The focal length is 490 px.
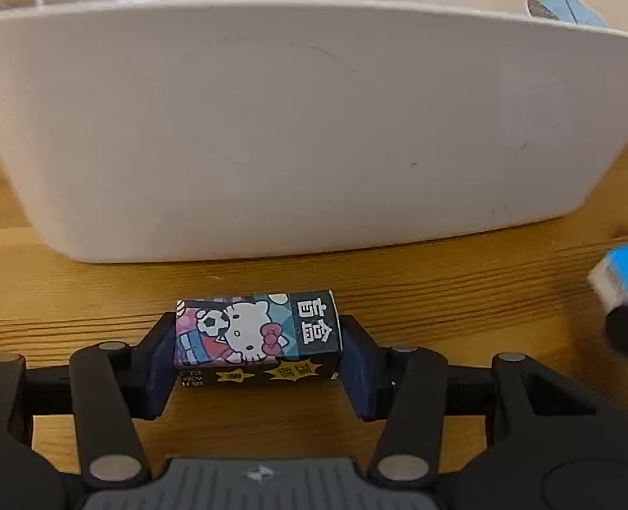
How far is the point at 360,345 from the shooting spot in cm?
12.3

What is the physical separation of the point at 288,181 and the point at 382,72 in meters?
0.047

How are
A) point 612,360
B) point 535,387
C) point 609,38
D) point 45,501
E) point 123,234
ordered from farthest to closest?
point 612,360, point 123,234, point 609,38, point 535,387, point 45,501

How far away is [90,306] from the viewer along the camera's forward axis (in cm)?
17.5

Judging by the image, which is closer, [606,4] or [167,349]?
[167,349]

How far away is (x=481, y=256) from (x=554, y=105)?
9.0cm

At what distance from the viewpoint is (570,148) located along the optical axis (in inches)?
6.58

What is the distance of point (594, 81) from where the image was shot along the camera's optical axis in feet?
0.442

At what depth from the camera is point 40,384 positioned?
0.292 ft

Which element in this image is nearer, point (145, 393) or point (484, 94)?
point (145, 393)

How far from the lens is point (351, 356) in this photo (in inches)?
5.05

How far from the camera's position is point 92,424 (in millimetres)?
70

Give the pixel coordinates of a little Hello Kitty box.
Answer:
(257, 337)

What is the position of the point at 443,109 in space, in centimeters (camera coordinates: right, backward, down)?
(3.6, -12.8, -3.9)

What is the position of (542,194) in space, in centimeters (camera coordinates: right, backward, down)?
(9.9, -19.3, -2.4)

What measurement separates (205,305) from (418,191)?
0.079 meters

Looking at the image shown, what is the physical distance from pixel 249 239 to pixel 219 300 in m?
0.035

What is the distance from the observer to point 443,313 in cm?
19.6

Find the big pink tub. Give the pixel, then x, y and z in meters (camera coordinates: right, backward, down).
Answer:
(298, 121), at (-0.004, -0.122, -0.034)
